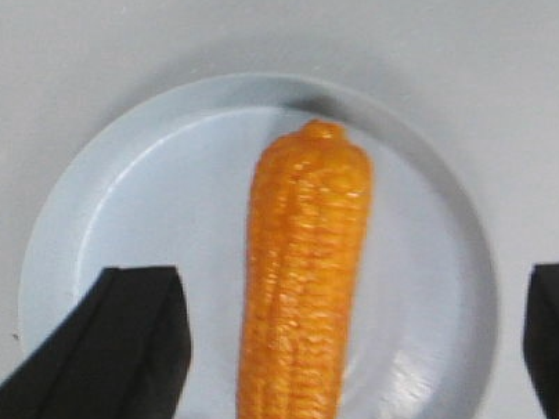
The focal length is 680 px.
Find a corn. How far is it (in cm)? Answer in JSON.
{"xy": [312, 184], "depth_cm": 23.4}
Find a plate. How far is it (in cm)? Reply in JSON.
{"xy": [155, 191], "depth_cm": 28.0}
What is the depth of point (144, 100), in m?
0.279
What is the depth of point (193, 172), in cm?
27.8
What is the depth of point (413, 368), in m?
0.277
